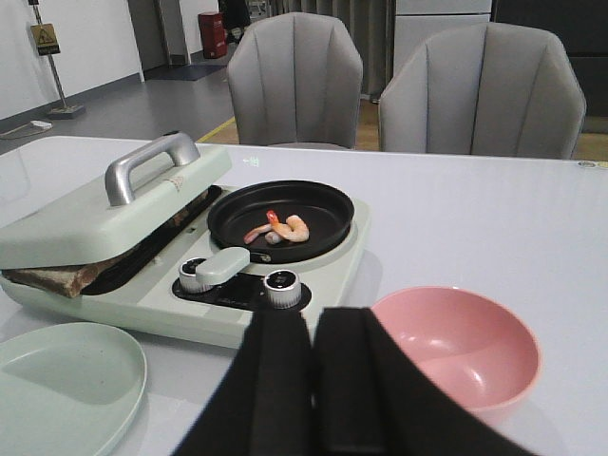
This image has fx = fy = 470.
Depth reading at the spot at (44, 392)?
0.41 m

Please tell me the depth of the spot at (278, 275) as seen from the camera.
0.41 m

Which is further off, the spot at (445, 51) or the spot at (314, 103)?
the spot at (314, 103)

